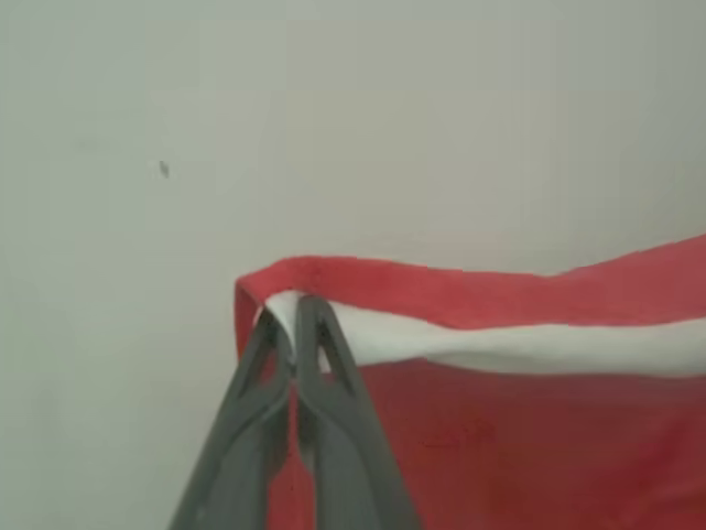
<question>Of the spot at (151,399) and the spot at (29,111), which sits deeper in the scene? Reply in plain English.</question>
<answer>The spot at (151,399) is deeper.</answer>
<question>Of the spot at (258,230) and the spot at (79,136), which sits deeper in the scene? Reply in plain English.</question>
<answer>The spot at (258,230) is deeper.</answer>
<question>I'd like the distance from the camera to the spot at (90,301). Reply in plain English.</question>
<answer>Looks like 28.5 cm.</answer>
